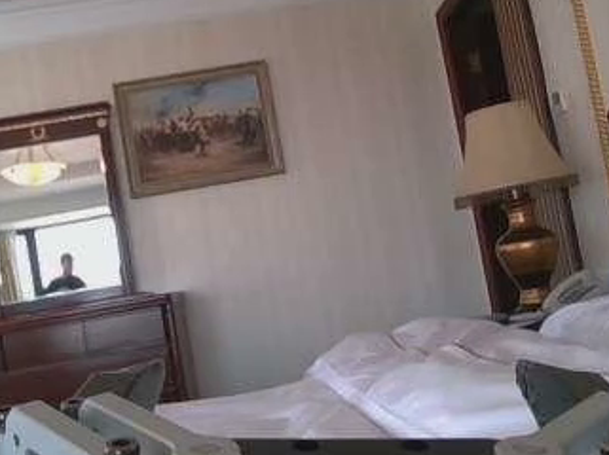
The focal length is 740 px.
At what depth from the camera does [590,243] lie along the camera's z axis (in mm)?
2568

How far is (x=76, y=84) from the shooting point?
3.82 m

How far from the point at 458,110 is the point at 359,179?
0.61 meters

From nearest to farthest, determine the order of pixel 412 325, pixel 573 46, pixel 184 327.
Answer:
pixel 412 325, pixel 573 46, pixel 184 327

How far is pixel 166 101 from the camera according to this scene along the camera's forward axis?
12.542 ft

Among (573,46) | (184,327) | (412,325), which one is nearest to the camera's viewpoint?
(412,325)

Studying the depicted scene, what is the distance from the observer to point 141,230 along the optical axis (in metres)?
3.78

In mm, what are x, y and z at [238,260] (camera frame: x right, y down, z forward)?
(-337, 167, 3799)

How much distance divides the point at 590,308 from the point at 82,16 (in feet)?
10.06

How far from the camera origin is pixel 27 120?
3.71m

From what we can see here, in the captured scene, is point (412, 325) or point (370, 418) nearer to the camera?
point (370, 418)

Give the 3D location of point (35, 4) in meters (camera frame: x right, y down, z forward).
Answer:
(-1.391, -1.154, 3.792)

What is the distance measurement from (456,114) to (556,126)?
3.792 ft

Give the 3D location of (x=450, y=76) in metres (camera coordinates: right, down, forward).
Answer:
(0.757, -0.783, 3.826)

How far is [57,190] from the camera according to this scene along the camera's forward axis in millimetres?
3737

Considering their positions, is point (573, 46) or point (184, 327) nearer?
point (573, 46)

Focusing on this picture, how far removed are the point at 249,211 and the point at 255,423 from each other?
2.55m

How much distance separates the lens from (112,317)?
10.726 feet

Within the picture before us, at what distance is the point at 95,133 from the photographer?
3.76m

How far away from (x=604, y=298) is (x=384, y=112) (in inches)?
89.64

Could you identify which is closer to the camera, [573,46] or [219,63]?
[573,46]

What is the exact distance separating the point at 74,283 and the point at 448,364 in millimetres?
2999

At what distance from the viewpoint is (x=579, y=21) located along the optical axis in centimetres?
235.7
